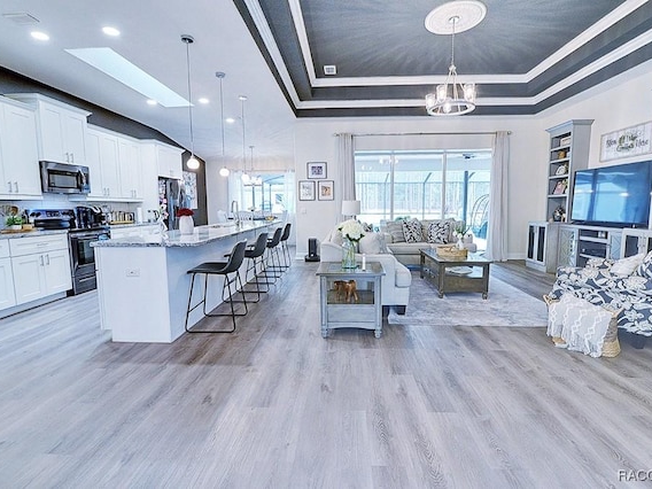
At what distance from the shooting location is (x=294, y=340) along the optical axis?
10.4ft

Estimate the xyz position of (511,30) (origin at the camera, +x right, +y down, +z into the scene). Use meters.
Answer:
(2.52, -2.91, 4.56)

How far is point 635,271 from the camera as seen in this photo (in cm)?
292

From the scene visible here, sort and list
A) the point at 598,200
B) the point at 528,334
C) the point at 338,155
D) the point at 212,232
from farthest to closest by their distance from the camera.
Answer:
1. the point at 338,155
2. the point at 598,200
3. the point at 212,232
4. the point at 528,334

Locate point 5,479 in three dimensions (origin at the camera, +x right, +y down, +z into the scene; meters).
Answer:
(-1.49, 1.09, 1.61)

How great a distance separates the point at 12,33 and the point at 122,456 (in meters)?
4.38

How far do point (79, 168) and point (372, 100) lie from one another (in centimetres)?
527

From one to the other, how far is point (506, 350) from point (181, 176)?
781 cm

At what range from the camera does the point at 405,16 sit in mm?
4204

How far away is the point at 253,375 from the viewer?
2.53 metres

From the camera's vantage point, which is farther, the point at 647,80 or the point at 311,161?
the point at 311,161

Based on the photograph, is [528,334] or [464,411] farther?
[528,334]

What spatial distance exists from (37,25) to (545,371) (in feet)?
18.3

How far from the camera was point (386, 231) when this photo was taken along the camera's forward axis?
21.6 ft

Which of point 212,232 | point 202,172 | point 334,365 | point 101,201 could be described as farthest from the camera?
point 202,172

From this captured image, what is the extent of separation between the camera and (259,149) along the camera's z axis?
31.5 ft

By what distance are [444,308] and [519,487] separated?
2.60 meters

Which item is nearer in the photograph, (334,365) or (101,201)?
(334,365)

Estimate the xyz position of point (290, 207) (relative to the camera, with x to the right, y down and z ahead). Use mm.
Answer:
(-1080, -1161, 10640)

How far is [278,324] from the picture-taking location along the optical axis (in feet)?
11.8

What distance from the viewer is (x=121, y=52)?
4.01 metres

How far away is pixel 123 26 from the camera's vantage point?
3424 mm

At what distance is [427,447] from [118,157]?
21.9ft
